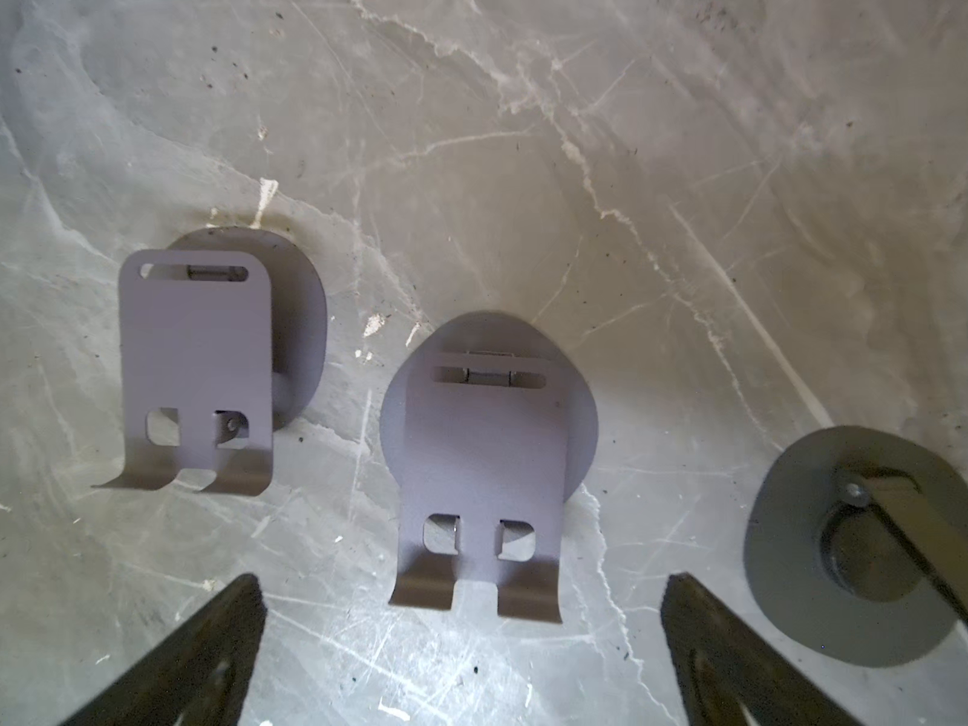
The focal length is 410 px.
grip width for the grey phone stand at (489, 409) (inches) = 3.2
the grey phone stand at (489, 409) observed depth (inches) = 5.8
